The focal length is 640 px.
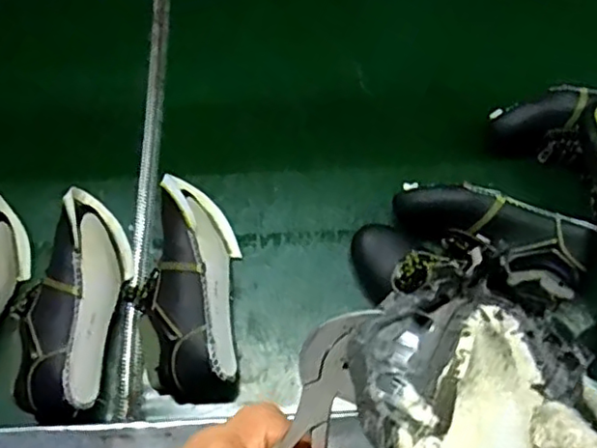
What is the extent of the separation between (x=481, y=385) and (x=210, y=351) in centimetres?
52.8

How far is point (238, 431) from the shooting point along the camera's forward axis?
336mm

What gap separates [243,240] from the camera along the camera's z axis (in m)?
0.93

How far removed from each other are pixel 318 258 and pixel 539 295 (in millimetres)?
604

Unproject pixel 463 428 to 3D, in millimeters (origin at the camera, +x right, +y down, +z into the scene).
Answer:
(73, 91, 284)

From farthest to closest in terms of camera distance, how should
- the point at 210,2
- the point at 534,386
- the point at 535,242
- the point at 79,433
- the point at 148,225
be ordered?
the point at 210,2 > the point at 148,225 > the point at 535,242 > the point at 79,433 > the point at 534,386

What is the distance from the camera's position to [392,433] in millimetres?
282

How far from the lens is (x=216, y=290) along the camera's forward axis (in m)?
0.84

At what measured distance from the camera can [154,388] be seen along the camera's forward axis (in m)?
0.83

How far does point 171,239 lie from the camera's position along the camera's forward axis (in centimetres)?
84.3

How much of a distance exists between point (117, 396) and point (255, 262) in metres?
0.26

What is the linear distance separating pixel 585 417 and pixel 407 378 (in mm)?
81

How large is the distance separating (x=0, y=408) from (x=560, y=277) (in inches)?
29.65

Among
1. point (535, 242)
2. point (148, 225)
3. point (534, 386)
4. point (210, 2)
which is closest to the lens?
point (534, 386)

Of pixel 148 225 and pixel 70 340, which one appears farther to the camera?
pixel 148 225

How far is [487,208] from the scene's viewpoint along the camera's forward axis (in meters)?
0.85

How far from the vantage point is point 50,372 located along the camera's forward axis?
775mm

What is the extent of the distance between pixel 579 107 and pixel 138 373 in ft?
2.34

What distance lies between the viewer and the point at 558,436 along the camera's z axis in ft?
0.92

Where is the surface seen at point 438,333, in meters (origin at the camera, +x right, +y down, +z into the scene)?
(0.067, 0.053, 0.307)

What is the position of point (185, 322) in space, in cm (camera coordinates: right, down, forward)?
(-14.2, 12.5, 80.2)

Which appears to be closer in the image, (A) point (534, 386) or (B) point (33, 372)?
(A) point (534, 386)

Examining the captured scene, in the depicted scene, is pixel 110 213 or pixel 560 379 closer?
pixel 560 379
